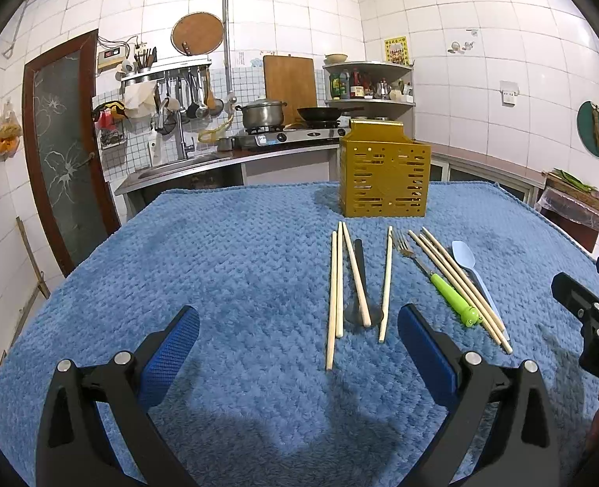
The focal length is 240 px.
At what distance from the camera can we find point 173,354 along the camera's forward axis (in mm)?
80

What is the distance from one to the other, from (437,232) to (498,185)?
479 millimetres

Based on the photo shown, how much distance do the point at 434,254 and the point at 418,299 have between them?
0.325 ft

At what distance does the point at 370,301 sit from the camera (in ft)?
0.745

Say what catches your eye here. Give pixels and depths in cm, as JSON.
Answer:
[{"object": "light blue spoon", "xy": [469, 265], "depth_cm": 26.0}, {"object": "green frog handle", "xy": [446, 286], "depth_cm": 22.4}, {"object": "black spoon", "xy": [360, 256], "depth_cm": 29.4}, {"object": "gold slotted utensil holder", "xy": [384, 174], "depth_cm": 36.5}, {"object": "blue fleece cloth", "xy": [227, 265], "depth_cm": 29.8}]

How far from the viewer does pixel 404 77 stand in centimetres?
152.4

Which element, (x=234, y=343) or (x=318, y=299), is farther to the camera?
(x=318, y=299)

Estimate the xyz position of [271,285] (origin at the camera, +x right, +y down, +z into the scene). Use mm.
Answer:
(-30, 46, 260)

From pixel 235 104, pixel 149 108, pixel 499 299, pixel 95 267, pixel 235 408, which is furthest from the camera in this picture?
pixel 235 104

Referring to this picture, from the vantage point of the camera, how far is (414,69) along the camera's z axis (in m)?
1.426

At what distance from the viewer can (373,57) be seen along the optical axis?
5.538 ft

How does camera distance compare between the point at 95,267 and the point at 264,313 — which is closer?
the point at 264,313

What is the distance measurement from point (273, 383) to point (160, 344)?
112mm

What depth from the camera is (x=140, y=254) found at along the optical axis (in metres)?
0.328

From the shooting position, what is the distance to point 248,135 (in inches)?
47.70

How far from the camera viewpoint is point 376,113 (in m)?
1.937

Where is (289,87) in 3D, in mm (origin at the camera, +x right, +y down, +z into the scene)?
(-72, -1167, 1546)

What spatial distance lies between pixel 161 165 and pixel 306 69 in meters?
1.299
